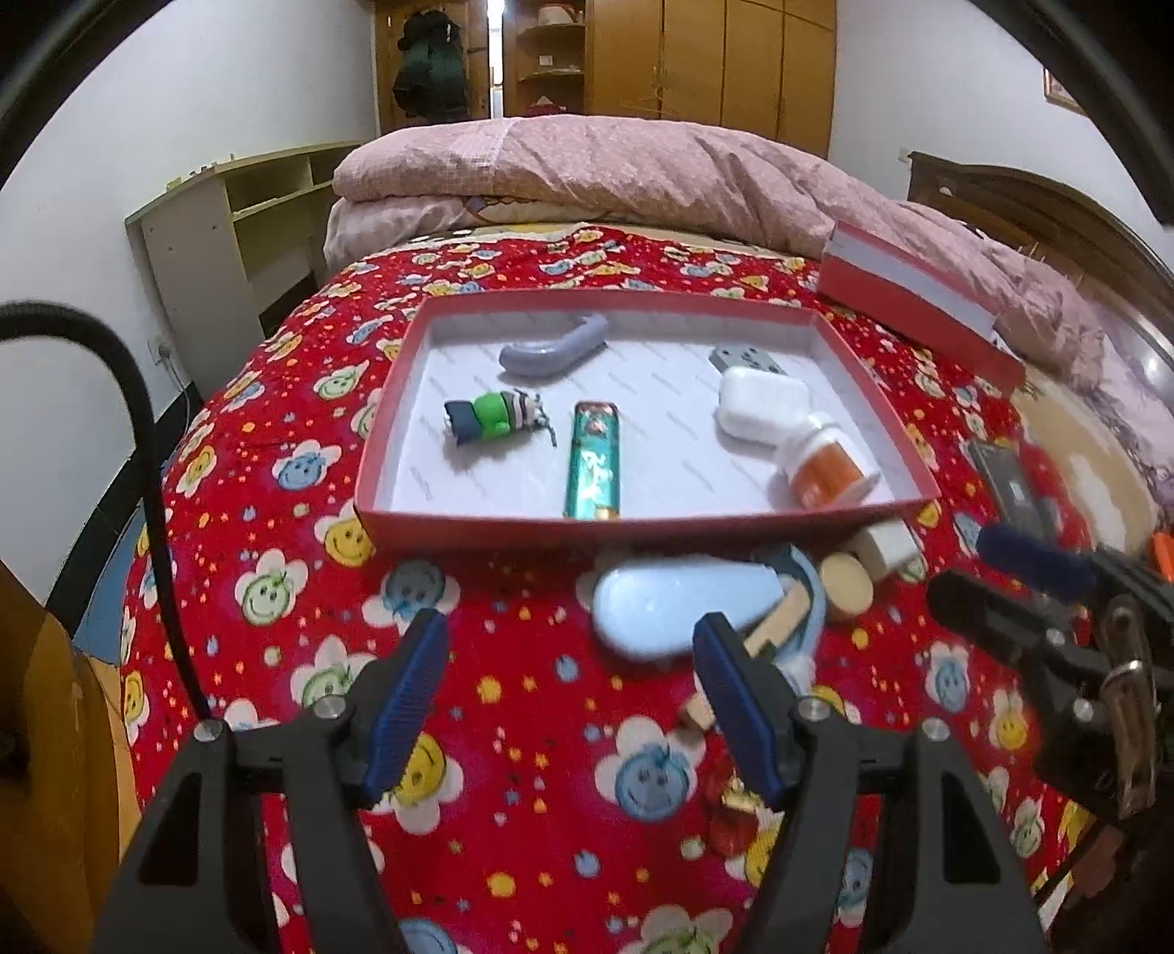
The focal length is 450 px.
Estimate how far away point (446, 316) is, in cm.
27.2
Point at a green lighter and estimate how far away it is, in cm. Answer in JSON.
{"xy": [593, 481], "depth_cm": 19.8}
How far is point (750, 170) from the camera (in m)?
0.583
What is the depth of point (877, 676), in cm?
15.4
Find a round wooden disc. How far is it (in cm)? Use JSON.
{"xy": [845, 577], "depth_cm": 17.2}
